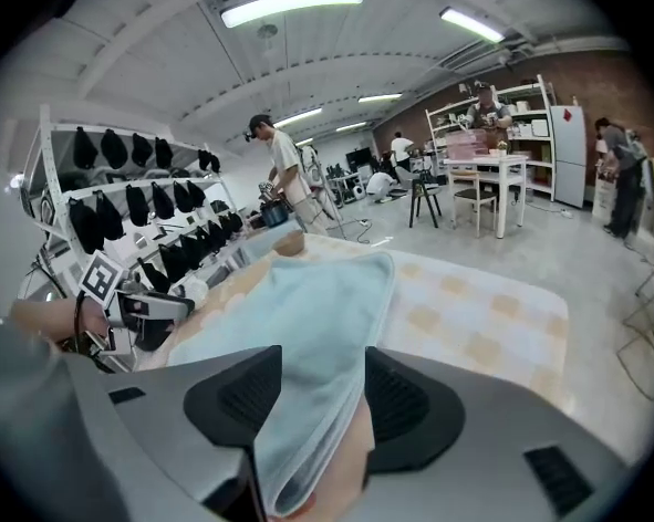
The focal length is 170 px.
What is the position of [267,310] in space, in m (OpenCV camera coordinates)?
(-0.103, 0.085, 0.271)

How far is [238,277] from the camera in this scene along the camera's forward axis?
0.495m

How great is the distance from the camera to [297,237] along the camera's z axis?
1.542 ft

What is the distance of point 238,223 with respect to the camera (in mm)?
1837

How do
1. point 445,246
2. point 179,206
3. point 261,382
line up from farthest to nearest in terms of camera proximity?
point 445,246 → point 179,206 → point 261,382

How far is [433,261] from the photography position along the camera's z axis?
9.90 inches

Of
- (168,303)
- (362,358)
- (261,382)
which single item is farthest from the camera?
(168,303)

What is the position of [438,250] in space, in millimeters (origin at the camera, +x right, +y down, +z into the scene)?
(1095, -107, 1470)

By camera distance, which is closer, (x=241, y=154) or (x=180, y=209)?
(x=180, y=209)

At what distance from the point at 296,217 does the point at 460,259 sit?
1.598 meters

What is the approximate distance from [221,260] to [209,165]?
4.250ft

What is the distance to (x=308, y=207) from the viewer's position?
154.0 centimetres

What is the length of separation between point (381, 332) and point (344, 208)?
14.192ft

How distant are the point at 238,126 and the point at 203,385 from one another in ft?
15.692

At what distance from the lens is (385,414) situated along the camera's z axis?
0.241ft

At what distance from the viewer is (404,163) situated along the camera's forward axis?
434.6 cm

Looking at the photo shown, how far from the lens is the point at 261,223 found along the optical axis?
1929 mm

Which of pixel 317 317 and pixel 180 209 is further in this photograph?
pixel 180 209

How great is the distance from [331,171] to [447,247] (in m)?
4.387

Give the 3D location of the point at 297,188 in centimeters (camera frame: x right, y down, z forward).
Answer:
(-26.9, -66.6, 144.4)

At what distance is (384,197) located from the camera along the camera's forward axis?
3747mm

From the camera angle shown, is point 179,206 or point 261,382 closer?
point 261,382

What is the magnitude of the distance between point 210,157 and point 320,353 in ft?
7.906
